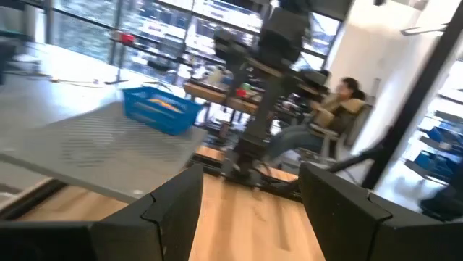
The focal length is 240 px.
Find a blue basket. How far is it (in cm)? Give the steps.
Position in the image: (172, 120)
Endpoints: (123, 96), (193, 123)
Apparent size = sqrt((193 - 123)^2 + (123 - 96)^2) = 75 px
True size: about 15.8 cm
Distance from the camera = focal length * true size / apparent size = 240 * 15.8 / 75 = 50.6 cm
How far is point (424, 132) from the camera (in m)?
3.62
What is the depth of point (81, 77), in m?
3.86
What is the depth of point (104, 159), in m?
0.34
